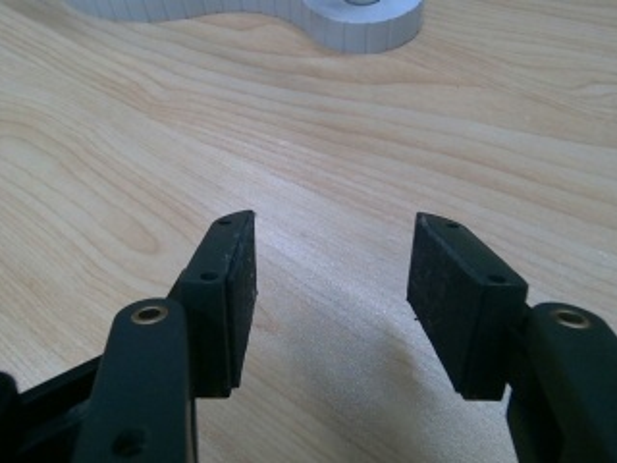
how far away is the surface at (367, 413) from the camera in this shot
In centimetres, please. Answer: ~11 centimeters
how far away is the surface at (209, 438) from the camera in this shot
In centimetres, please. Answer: ~11 centimeters
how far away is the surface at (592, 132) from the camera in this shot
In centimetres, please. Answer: ~16 centimeters
